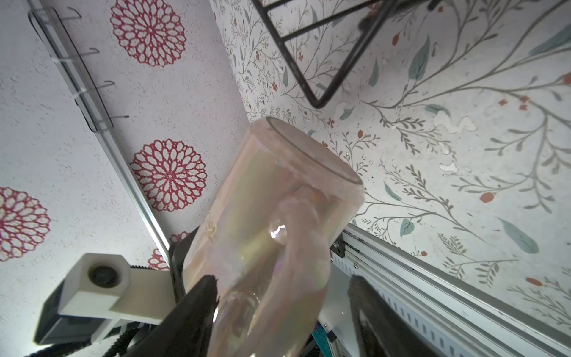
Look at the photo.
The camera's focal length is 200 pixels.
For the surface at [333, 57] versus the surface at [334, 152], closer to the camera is the surface at [333, 57].
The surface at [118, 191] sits 21.7 inches from the camera.
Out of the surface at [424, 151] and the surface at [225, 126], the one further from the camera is the surface at [225, 126].
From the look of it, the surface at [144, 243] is 23.5 inches from the camera.
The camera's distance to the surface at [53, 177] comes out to 19.3 inches.
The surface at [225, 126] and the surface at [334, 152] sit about 17.9 inches from each other.
